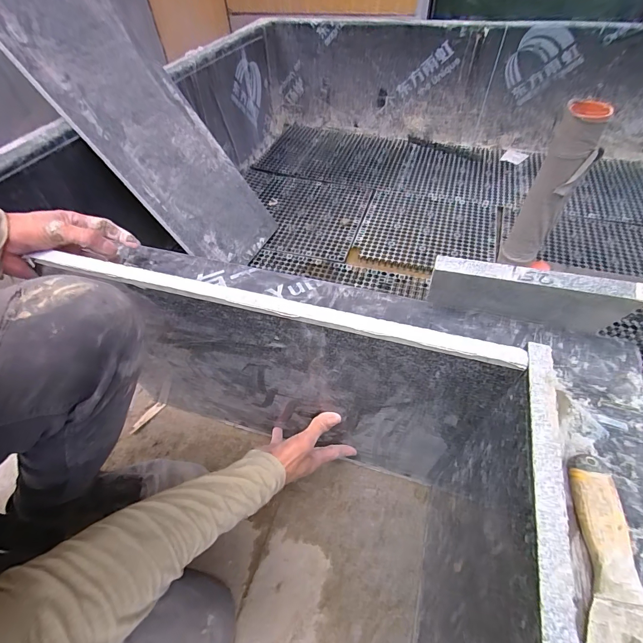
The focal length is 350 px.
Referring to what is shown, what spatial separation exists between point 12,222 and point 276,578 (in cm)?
60.1

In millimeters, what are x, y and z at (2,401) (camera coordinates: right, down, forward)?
(-270, 68, 292)

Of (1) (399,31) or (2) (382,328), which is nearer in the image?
(2) (382,328)

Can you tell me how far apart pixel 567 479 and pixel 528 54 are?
187.6 centimetres

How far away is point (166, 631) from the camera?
31.2cm

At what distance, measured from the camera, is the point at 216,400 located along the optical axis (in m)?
0.61

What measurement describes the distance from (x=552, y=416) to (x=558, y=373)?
0.477ft

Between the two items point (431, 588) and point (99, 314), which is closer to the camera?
point (99, 314)

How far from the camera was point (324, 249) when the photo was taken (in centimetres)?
132.2

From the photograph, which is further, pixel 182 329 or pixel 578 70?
pixel 578 70

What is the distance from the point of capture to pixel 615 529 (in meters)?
0.27

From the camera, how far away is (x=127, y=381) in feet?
1.20

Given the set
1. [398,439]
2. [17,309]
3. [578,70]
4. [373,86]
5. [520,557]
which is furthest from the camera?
[373,86]

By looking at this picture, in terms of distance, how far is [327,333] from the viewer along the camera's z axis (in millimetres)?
345

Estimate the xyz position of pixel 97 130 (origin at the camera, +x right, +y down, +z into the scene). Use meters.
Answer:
(-0.590, -0.503, 0.913)

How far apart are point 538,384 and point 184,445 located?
0.63 m

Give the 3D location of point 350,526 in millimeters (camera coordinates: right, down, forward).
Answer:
(48, 340, 574)

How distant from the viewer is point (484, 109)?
5.513 feet

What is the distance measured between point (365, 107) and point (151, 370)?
1845 millimetres

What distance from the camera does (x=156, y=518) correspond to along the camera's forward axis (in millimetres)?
354

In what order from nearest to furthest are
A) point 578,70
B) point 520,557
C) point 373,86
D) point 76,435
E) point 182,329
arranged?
1. point 520,557
2. point 76,435
3. point 182,329
4. point 578,70
5. point 373,86

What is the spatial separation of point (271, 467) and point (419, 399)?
0.21 m

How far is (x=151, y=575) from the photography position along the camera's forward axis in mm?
317
